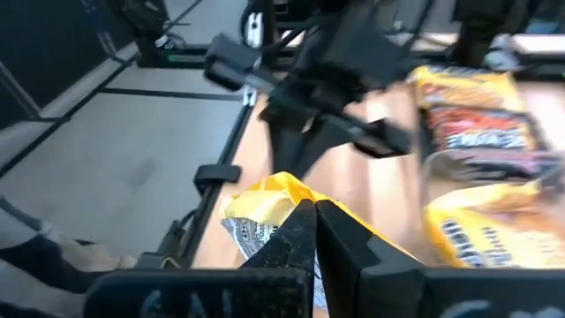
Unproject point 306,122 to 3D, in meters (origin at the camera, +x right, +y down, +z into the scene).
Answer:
(0.017, -0.029, 0.216)

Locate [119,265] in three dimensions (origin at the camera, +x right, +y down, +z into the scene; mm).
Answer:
(-615, 393, 1061)

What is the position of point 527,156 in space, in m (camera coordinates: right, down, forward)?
(0.290, -0.004, 0.336)

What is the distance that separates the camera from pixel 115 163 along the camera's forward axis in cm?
155.0

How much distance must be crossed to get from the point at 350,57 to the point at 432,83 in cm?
33.1

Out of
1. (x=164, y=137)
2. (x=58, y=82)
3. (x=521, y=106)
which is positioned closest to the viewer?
(x=521, y=106)

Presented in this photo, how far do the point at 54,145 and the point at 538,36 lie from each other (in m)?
2.197

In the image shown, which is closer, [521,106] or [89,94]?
[521,106]

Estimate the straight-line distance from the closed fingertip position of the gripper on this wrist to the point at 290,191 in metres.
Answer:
0.013

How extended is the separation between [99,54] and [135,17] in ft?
7.519

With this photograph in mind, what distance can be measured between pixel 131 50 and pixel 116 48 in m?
0.126

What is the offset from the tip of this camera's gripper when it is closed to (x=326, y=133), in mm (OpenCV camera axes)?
(22, -39, 110)

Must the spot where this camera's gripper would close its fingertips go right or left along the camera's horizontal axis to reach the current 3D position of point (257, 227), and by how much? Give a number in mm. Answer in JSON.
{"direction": "left", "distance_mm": 22}

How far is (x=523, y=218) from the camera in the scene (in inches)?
9.32

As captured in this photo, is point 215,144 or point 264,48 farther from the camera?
point 215,144

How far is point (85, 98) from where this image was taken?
2024mm

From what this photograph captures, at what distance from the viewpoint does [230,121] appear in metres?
1.743

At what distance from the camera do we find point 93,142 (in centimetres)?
168.2

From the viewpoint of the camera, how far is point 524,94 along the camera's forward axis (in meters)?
0.457

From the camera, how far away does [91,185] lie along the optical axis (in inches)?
57.01

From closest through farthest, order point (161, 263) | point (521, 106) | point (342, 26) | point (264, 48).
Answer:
point (342, 26) → point (161, 263) → point (521, 106) → point (264, 48)

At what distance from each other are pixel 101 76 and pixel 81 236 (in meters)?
1.500

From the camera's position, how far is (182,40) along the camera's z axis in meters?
0.606

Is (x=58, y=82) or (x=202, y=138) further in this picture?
(x=58, y=82)

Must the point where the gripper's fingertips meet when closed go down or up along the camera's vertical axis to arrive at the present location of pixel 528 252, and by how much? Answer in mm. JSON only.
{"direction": "down", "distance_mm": 50}

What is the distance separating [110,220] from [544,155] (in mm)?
1491

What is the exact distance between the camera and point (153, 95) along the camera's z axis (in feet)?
6.531
